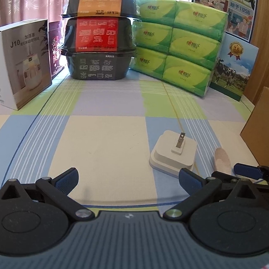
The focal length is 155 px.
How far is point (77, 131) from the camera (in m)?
0.252
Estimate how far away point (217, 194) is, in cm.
7.9
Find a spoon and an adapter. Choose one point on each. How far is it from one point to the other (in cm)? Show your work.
Spoon: pixel (221, 159), depth ≈ 21.8 cm
Adapter: pixel (173, 154), depth ≈ 20.0 cm
Gap in the image plane ≈ 9.4 cm
Depth gap = 21.8 − 20.0 = 1.8 cm
Straight-line distance = √(gap in the image plane² + depth gap²) = √(9.4² + 1.8²) = 9.6 cm
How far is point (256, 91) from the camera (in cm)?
61.0
